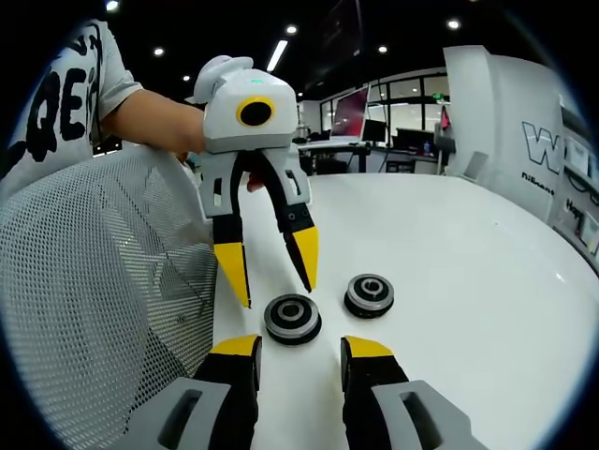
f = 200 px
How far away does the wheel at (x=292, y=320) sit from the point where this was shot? approximately 13.5 cm
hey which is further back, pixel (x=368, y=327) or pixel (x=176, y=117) pixel (x=176, y=117)
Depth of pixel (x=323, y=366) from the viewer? approximately 11.8 cm
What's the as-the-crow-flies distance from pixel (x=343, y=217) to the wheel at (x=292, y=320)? approximately 23.8 cm
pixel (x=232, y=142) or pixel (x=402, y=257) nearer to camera pixel (x=232, y=142)
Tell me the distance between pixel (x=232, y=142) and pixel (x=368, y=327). approximately 18.8 cm
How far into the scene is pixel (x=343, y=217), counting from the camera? approximately 33.7 cm
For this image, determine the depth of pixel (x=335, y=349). approximately 13.0 cm
